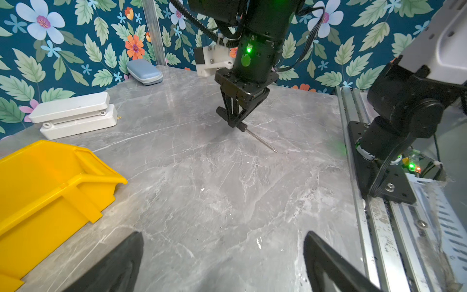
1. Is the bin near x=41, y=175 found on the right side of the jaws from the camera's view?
no
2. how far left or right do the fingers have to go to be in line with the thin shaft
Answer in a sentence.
Lining my fingers up with the thin shaft takes a sideways move of 0.102 meters right.
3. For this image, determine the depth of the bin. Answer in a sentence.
From the look of it, the bin is 0.256 meters from the camera.
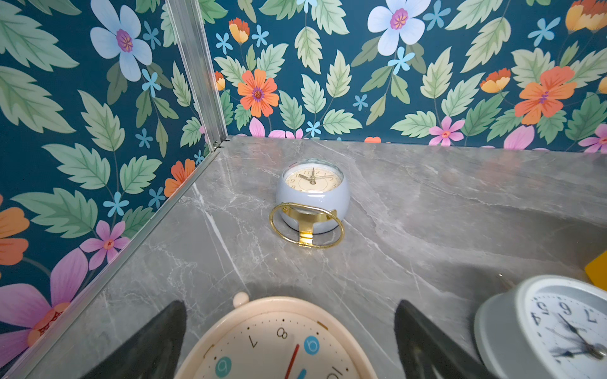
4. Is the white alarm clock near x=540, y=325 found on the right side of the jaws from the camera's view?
yes
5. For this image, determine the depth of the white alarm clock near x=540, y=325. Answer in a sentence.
From the look of it, the white alarm clock near x=540, y=325 is 0.136 meters from the camera.
